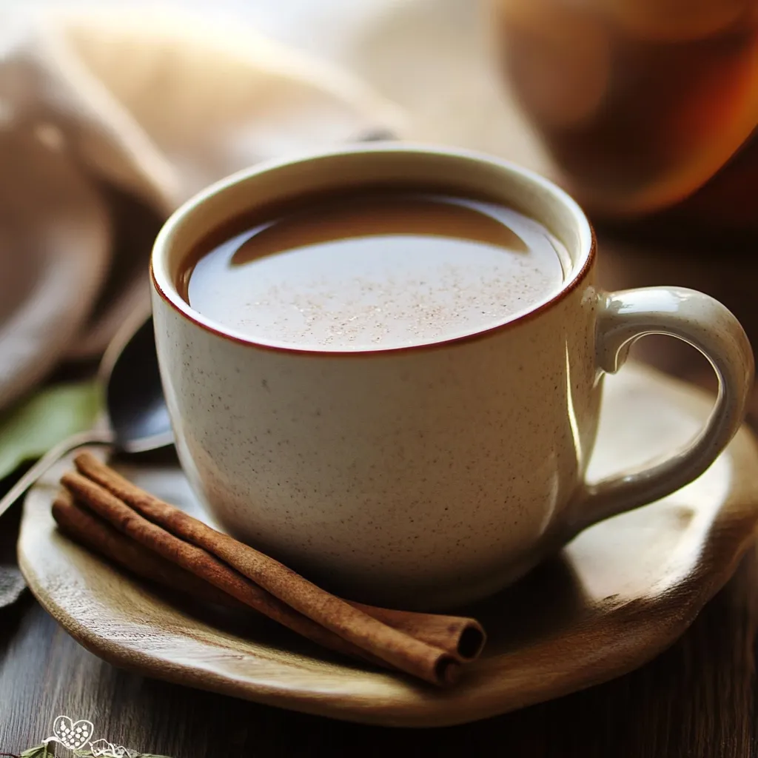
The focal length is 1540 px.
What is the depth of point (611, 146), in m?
0.41
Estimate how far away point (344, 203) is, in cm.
34.1
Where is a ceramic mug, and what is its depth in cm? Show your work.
Location: (420, 411)
Opposite edges: (169, 403), (743, 403)
Span in the image = 743 − 169 = 574 px
Actual span ≈ 10.6 cm
Depth = focal length × actual span / span in the image = 1540 × 10.6 / 574 = 28.4 cm
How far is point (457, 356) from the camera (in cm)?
26.8
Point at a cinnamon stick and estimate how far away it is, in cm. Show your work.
Location: (195, 587)
Opposite edges: (58, 526), (483, 644)
Span in the image = √((483 − 58)² + (644 − 526)²) = 441 px
Actual span ≈ 8.7 cm
Depth = focal length × actual span / span in the image = 1540 × 8.7 / 441 = 30.4 cm
